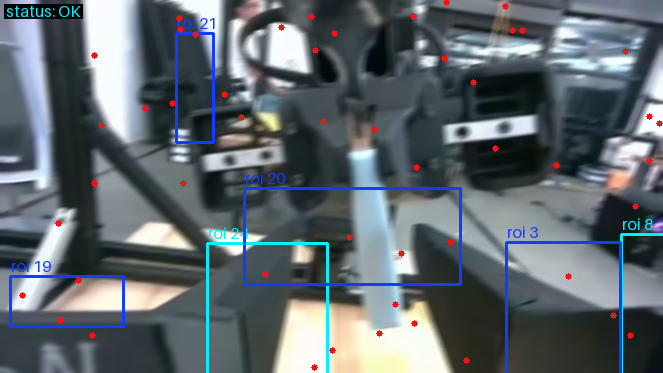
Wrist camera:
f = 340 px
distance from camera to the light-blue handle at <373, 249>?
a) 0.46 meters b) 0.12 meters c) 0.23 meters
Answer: b)
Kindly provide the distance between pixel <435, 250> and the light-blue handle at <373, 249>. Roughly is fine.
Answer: 0.03 meters
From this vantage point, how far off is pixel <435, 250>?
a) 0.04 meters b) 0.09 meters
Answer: b)
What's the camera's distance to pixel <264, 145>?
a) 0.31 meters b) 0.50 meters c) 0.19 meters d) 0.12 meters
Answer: c)
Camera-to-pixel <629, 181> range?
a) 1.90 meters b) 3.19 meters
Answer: b)
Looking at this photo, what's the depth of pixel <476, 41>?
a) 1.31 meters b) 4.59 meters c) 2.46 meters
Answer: b)
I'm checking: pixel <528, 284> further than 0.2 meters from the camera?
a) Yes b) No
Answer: b)
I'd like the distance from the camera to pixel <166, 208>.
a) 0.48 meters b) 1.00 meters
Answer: a)
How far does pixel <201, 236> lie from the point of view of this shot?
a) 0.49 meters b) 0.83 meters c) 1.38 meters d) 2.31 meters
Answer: a)
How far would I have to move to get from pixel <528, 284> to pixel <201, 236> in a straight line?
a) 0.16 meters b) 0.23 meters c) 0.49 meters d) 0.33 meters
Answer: c)
